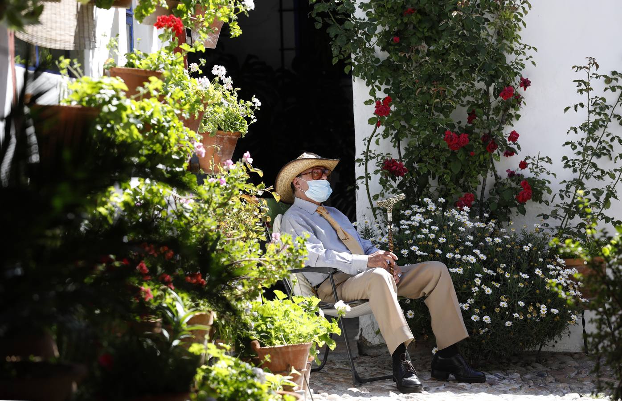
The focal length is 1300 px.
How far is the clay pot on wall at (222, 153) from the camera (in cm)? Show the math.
Endpoints: (217, 130), (217, 173)
Physical size ≈ 23.0 cm
Size in pixels = 173 − 130 = 43 px
Depth = focal length × physical size / size in pixels = 1300 × 23.0 / 43 = 695.3 cm
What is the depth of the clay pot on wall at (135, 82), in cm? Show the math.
Endpoints: (108, 72), (161, 77)
Physical size ≈ 20.4 cm
Size in pixels = √((161 − 108)² + (77 − 72)²) = 53 px
Depth = focal length × physical size / size in pixels = 1300 × 20.4 / 53 = 500.4 cm
